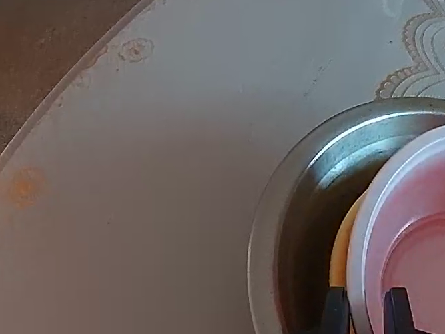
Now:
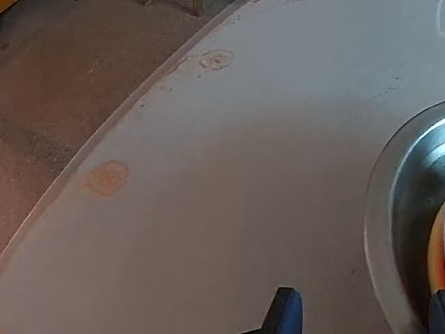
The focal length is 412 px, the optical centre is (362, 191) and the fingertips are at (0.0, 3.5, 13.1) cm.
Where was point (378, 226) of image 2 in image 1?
[263, 239]
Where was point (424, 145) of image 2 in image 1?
[325, 156]
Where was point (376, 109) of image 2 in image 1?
[298, 101]
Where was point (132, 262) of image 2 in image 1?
[48, 275]
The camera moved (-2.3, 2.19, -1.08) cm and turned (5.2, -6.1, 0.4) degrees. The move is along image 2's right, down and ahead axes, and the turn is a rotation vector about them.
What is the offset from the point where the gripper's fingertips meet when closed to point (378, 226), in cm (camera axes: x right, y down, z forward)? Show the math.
In image 1: (263, 239)
Lens distortion: small
Corrected for the turn = (263, 239) rotated by (-5.2, 6.1, -0.4) degrees = (308, 277)
Parallax in x = 308 - 378 = -70 px
Pixels from centre = 308 - 362 = -54 px
Depth = (focal length · move right - pixels from centre · move ahead) / parallax = (412 · (-2.3) - (-54) · (-1.08)) / (-70) = (-947.6 - 58.32) / (-70) = -1005.92 / (-70) = 14.4 cm
Right of the camera = (x - centre x) · depth / focal length = (378 - 362) · 14.4 / 412 = 0.6 cm
Down from the camera = (y - centre y) · depth / focal length = (226 - 191) · 14.4 / 412 = 1.2 cm
Offset = (right, down, depth) - fingertips = (0.6, 1.2, 14.4) - (0.0, 3.5, 13.1) = (0.6, -2.3, 1.3) cm
Between the fingers? no
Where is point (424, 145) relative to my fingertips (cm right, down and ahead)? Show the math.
In image 1: (325, 156)
Lens distortion: small
Corrected for the turn = (325, 156) rotated by (-5.2, 6.1, -0.4) degrees = (369, 194)
Parallax in x = 369 - 424 = -55 px
Pixels from centre = 369 - 362 = 7 px
Depth = (focal length · move right - pixels from centre · move ahead) / parallax = (412 · (-2.3) - 7 · (-1.08)) / (-55) = (-947.6 - (-7.56)) / (-55) = -940.04 / (-55) = 17.1 cm
Right of the camera = (x - centre x) · depth / focal length = (424 - 362) · 17.1 / 412 = 2.6 cm
Down from the camera = (y - centre y) · depth / focal length = (145 - 191) · 17.1 / 412 = -1.9 cm
Offset = (right, down, depth) - fingertips = (2.6, -1.9, 17.1) - (0.0, 3.5, 13.1) = (2.6, -5.4, 4.0) cm
Between the fingers? no
